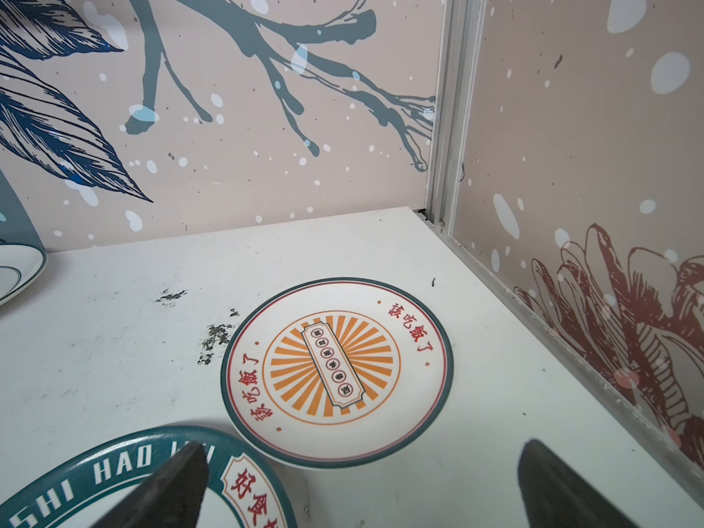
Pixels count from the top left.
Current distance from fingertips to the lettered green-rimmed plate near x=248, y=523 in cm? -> Approx. 12.0 cm
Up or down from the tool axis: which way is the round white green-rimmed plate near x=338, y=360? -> Down
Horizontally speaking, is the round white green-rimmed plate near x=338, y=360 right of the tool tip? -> No
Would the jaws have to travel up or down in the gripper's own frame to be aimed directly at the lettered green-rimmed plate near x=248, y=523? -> Down
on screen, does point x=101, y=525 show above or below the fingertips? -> Below
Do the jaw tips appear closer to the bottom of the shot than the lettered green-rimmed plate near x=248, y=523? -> No
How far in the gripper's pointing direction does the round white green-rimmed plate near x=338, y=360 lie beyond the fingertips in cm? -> Approx. 14.2 cm
